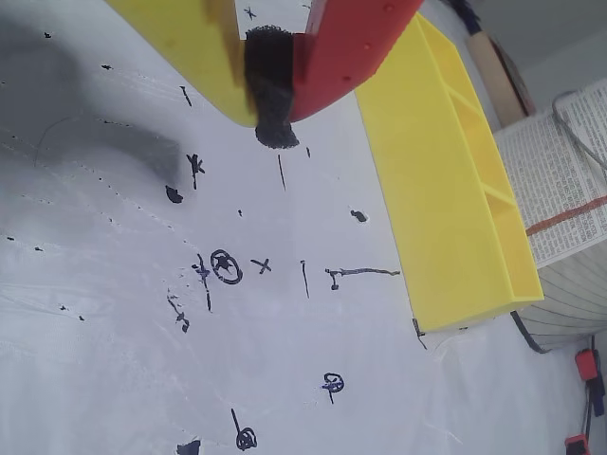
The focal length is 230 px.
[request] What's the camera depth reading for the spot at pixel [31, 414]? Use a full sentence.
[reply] The spot at pixel [31, 414] appears at a camera distance of 4in.
